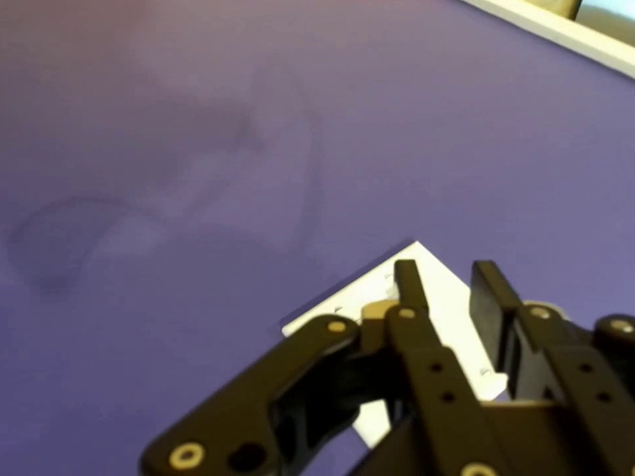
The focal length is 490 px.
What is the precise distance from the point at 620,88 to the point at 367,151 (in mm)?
300

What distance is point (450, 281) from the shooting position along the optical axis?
35.3cm

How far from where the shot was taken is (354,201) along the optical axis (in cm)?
39.3

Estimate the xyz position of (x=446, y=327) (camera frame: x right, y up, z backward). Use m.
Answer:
(0.090, -0.063, -0.333)

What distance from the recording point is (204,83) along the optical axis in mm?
469

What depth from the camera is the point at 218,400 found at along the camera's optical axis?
96mm

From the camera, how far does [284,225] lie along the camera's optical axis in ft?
1.248

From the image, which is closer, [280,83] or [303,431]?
[303,431]

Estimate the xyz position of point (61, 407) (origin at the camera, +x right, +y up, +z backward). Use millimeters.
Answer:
(-153, -102, -307)

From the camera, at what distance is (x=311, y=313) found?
1.119 feet

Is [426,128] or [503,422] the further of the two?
[426,128]

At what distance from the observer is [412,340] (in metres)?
0.109

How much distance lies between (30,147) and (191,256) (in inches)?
6.89

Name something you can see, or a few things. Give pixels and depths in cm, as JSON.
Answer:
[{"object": "overexposed plate", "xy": [447, 304], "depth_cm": 34.3}]

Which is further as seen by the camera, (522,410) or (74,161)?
(74,161)

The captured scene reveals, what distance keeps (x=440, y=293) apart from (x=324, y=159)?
6.03 inches

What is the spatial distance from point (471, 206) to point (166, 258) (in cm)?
24.2

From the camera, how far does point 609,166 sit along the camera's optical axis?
42.2cm
